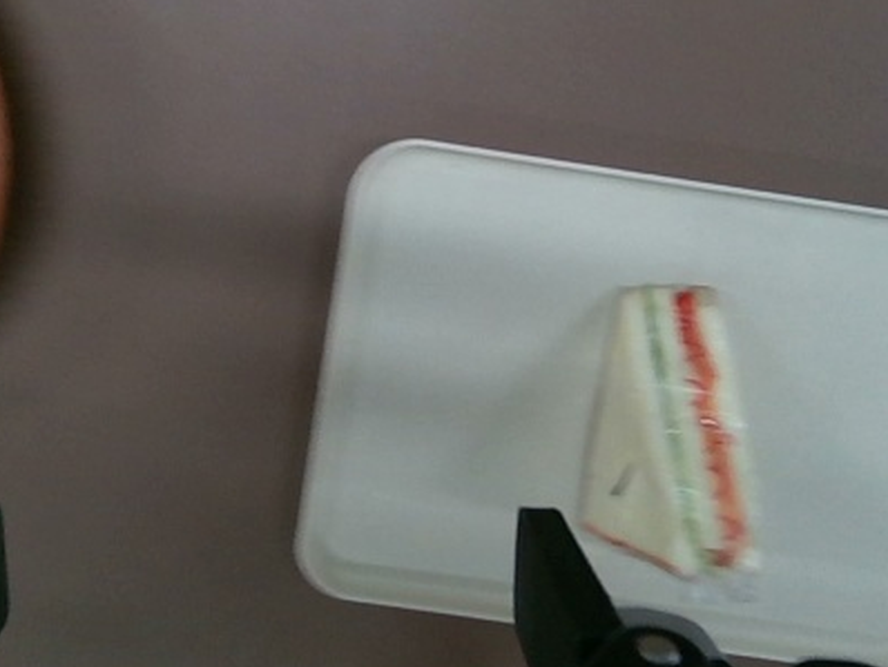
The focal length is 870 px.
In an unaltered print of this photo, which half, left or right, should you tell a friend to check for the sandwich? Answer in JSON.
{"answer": "right"}
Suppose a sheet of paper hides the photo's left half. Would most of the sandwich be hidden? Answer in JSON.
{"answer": "no"}
